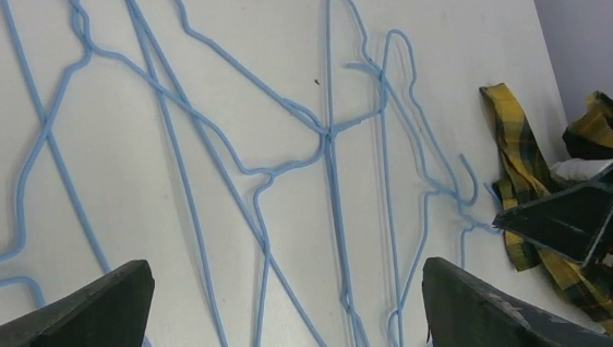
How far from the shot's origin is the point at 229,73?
0.396 m

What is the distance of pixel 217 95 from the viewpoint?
38.4 cm

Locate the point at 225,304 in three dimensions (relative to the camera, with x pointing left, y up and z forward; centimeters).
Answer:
(6.0, -9.7, 34.1)

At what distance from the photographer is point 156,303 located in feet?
1.021

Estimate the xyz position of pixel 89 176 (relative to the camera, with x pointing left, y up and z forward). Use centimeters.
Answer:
(14.4, -0.2, 30.8)

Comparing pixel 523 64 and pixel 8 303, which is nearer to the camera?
pixel 8 303

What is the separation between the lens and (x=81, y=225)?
296 millimetres

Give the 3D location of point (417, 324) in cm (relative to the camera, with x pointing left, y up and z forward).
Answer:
(-10.8, -14.7, 45.2)

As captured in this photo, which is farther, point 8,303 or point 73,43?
point 73,43

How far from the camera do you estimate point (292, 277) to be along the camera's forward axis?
1.251ft

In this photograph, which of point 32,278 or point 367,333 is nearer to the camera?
point 32,278

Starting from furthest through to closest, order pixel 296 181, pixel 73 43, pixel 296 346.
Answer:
pixel 296 181 > pixel 296 346 > pixel 73 43

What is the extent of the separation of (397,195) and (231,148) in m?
0.191

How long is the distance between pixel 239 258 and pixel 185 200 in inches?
2.36

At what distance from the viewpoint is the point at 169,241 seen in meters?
0.328

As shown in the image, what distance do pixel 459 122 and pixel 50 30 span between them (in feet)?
1.445

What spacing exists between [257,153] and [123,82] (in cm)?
11.6

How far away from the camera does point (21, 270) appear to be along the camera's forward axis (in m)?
0.270

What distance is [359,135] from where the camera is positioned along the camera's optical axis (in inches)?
18.41

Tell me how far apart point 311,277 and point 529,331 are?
1.032 feet

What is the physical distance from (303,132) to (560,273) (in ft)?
1.237

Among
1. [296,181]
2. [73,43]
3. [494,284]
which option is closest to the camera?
[73,43]

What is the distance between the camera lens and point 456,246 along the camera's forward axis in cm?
51.6
